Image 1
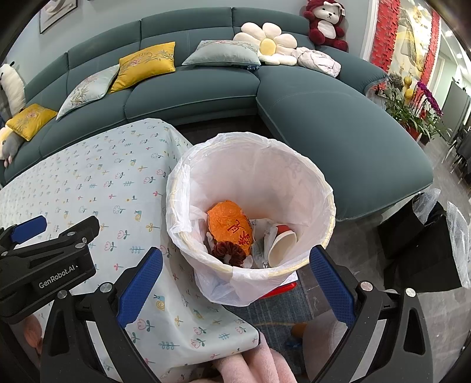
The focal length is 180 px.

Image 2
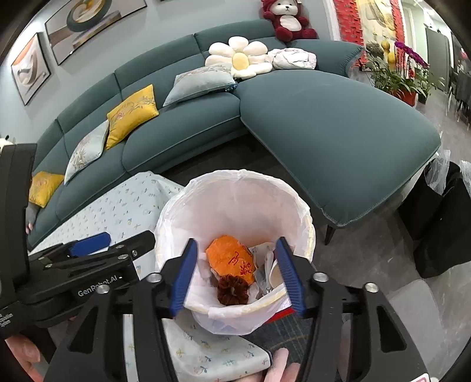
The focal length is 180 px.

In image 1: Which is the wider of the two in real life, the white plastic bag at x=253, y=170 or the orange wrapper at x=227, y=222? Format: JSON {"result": "white plastic bag"}
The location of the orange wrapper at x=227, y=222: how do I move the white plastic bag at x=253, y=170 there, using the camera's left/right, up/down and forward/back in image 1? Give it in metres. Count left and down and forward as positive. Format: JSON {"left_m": 0.051, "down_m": 0.109, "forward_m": 0.025}
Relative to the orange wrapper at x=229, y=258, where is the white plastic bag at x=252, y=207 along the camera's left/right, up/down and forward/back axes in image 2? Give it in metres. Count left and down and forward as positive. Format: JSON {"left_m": -0.049, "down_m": -0.114, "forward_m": -0.014}
